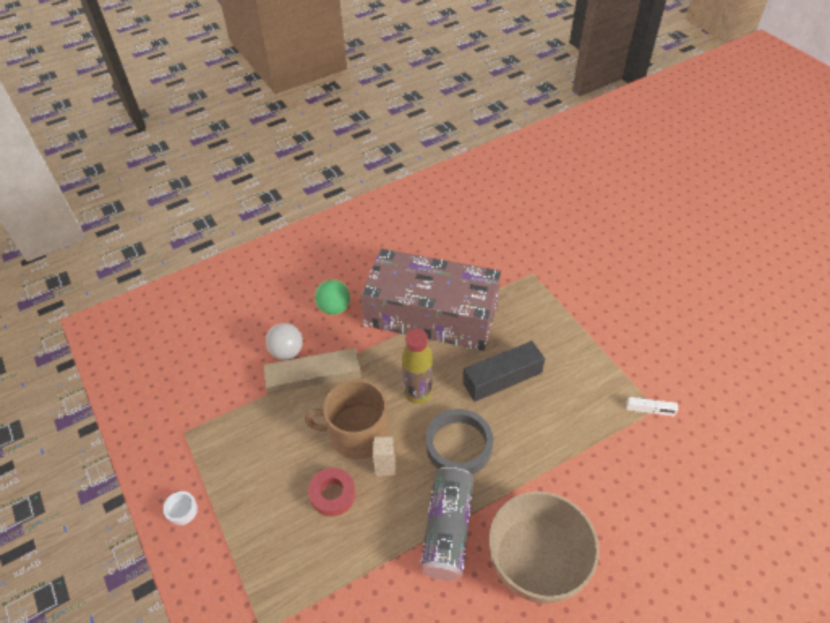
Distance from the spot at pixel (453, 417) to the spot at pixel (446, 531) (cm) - 19 cm
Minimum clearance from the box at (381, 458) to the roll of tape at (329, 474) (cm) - 3 cm
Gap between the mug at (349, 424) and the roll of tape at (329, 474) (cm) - 3 cm
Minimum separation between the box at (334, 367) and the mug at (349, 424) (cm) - 5 cm
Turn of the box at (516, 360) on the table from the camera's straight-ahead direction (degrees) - 66 degrees
